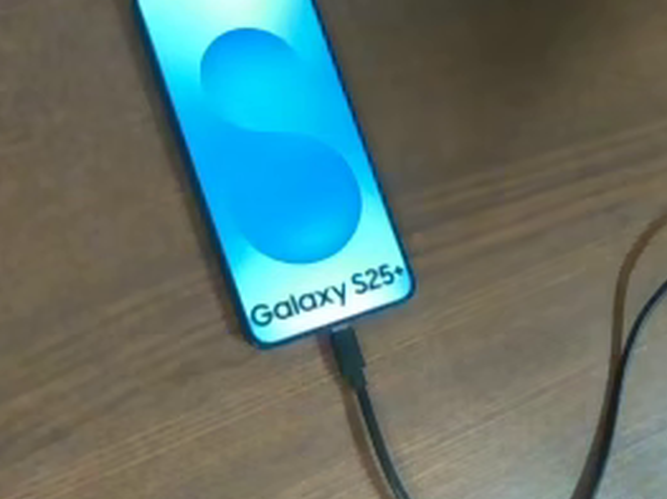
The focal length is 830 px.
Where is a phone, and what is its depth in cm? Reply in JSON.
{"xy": [303, 226], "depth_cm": 34.3}
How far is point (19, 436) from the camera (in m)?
0.296
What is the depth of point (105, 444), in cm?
30.7
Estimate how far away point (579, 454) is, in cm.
38.3
